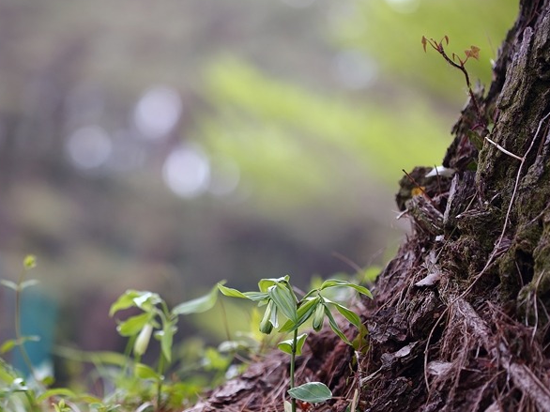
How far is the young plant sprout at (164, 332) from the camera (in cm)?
76.1
